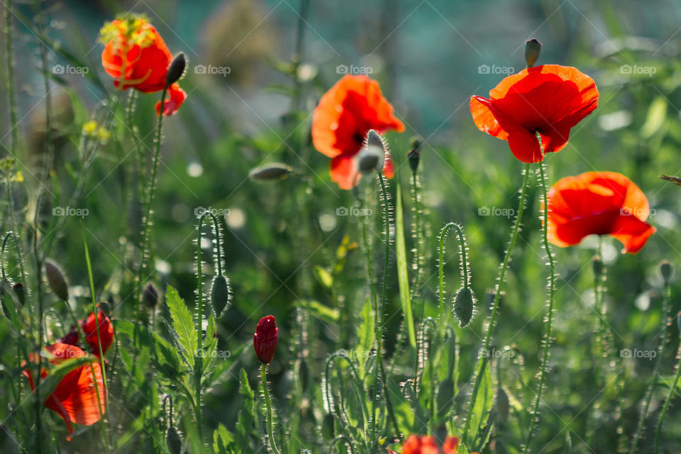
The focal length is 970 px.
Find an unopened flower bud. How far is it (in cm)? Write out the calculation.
Location: (57, 281)
Edge pixels: (47, 261), (66, 300)
Size in pixels = sqrt((66 - 47)^2 + (300 - 261)^2) = 43 px
Real size: about 2.3 cm
Distance from the camera = focal length * real size / size in pixels = 970 * 2.3 / 43 = 51.9 cm
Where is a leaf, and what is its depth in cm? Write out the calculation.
Location: (403, 269)
Edge pixels: (398, 186), (413, 350)
Size in pixels = sqrt((413 - 398)^2 + (350 - 186)^2) = 165 px
Real size: about 8.6 cm
Distance from the camera = focal length * real size / size in pixels = 970 * 8.6 / 165 = 50.6 cm
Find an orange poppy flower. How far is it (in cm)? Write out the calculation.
Location: (535, 108)
Edge pixels: (479, 128), (596, 89)
Size in pixels = sqrt((596 - 479)^2 + (128 - 89)^2) = 123 px
Real size: about 6.6 cm
Distance from the camera = focal length * real size / size in pixels = 970 * 6.6 / 123 = 52.0 cm
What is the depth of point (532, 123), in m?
0.52
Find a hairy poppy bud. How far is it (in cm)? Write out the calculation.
Location: (266, 339)
Edge pixels: (264, 362), (268, 315)
Size in pixels = sqrt((268 - 264)^2 + (362 - 315)^2) = 47 px
Real size: about 2.3 cm
Distance from the camera = focal length * real size / size in pixels = 970 * 2.3 / 47 = 47.5 cm
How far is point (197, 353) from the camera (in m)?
0.49
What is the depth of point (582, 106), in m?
0.52
